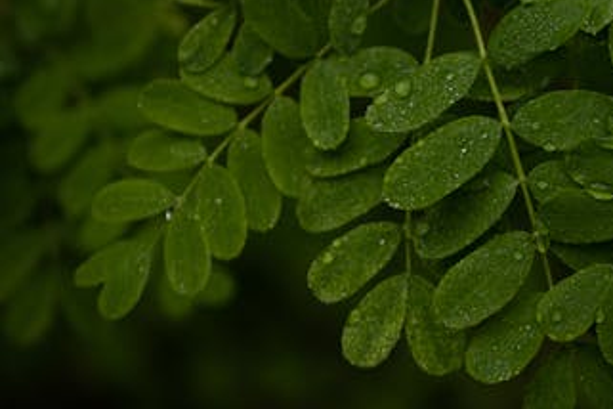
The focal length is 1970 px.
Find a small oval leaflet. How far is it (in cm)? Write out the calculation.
Position in the image: (442, 161)
Edge pixels: (386, 199), (499, 123)
Span in the image = √((499 − 386)² + (199 − 123)²) = 136 px
Physical span ≈ 2.3 cm
Distance = focal length × physical span ÷ span in the image = 1970 × 2.3 ÷ 136 = 33.3 cm
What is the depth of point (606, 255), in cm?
34.4
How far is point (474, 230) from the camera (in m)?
0.344
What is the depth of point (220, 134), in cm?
37.2
